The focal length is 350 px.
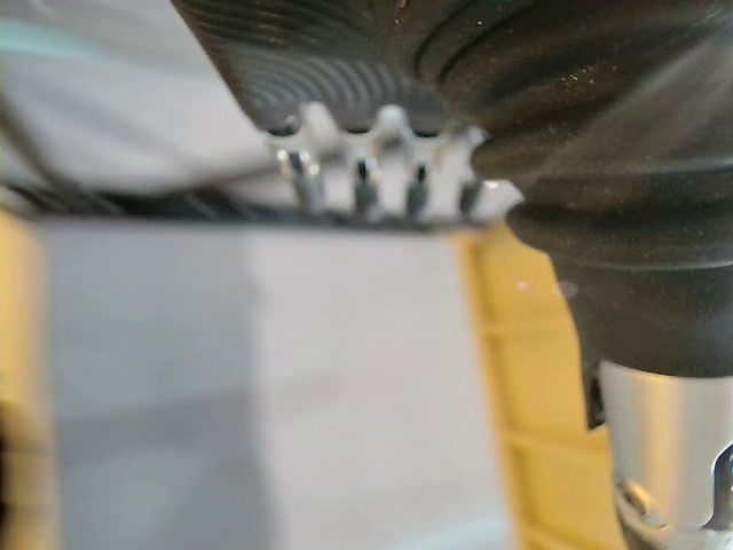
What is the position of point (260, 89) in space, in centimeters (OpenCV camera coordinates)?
(-2.9, -4.8, 8.6)

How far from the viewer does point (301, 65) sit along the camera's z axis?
7.8 centimetres

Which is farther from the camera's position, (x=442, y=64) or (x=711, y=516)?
(x=711, y=516)

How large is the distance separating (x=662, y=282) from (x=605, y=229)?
20 mm

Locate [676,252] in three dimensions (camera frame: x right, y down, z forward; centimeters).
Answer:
(5.8, -0.6, 6.8)

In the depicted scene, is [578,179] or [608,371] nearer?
[578,179]

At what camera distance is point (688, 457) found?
0.330 ft

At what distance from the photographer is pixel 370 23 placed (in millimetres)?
65

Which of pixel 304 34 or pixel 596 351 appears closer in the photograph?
pixel 304 34

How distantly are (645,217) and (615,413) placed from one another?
7.8 cm

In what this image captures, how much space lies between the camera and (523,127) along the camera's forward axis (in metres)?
0.071

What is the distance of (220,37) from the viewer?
0.071 metres

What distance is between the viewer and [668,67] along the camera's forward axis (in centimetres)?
5.2

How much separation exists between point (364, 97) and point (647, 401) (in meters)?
0.121

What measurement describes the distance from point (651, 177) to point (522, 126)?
2.6cm

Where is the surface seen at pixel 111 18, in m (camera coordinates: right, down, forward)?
(-0.186, -0.187, 0.241)

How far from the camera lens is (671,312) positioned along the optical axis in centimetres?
8.2

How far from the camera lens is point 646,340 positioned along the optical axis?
0.307ft

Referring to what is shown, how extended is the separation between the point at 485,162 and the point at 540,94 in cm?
2.0

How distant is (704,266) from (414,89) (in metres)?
0.072

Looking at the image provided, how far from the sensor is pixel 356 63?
0.076 metres
